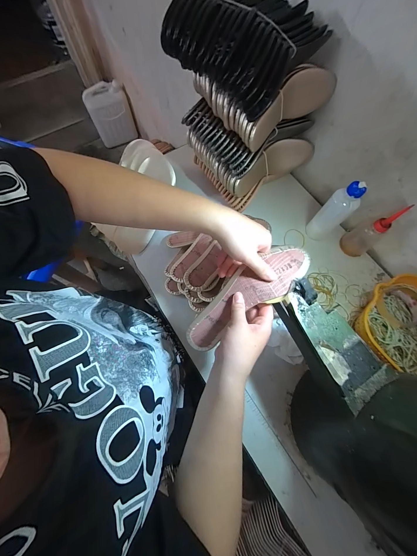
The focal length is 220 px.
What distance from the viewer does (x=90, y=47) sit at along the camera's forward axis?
1.331 m

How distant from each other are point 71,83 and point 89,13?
19.68 inches

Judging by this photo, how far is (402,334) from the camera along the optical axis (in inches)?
16.85

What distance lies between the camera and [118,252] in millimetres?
1377

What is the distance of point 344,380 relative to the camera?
297 mm

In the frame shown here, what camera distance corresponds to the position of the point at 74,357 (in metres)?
0.210

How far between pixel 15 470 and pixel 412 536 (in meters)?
0.375

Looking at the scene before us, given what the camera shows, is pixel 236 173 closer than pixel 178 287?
Yes

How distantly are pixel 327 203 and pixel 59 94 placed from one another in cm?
199.5

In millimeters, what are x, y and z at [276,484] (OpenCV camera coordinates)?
(127, 387, 405)

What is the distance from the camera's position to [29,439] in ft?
0.476

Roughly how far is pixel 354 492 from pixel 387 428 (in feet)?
0.414

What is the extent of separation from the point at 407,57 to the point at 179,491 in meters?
0.676

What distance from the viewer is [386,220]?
45.0 cm

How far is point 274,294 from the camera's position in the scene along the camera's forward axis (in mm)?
332

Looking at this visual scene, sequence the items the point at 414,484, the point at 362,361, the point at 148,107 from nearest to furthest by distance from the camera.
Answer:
the point at 414,484 → the point at 362,361 → the point at 148,107

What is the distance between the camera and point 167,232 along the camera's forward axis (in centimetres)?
57.4

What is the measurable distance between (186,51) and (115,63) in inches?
54.31

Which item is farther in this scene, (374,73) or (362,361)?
(374,73)

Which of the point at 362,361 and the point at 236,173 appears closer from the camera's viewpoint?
the point at 362,361

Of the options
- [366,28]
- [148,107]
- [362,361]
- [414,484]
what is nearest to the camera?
[414,484]

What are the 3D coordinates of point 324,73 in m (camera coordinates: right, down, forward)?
(0.219, -0.384, 0.408)

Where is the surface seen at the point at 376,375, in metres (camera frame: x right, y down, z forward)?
(0.235, 0.136, 0.303)
